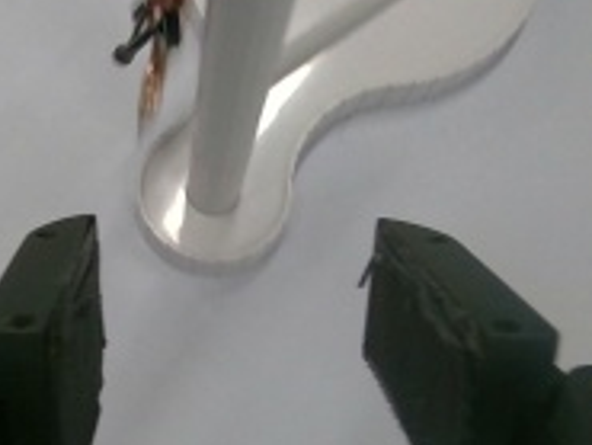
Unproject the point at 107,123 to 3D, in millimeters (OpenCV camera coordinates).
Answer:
(-76, -40, 275)

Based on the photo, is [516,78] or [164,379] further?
[516,78]

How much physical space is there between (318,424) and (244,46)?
0.141 meters

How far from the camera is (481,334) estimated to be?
81 millimetres

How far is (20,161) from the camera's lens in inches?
10.32

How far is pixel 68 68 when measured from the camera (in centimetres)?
28.1

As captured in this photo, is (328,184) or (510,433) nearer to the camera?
(510,433)

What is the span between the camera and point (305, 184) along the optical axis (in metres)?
0.283

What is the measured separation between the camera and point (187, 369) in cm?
24.6

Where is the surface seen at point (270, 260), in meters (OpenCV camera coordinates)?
(-0.011, 0.015, 0.268)

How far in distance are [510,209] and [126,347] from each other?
0.535ft

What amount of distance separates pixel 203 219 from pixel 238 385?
6.2 centimetres

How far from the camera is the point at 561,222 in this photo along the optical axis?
0.982 ft

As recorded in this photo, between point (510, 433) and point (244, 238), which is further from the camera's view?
point (244, 238)

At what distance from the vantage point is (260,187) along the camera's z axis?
266 millimetres

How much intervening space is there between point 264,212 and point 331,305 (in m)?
0.043

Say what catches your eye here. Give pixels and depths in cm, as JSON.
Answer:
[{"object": "post", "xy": [241, 52], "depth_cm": 17.0}]

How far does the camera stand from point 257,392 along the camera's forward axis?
0.249 m
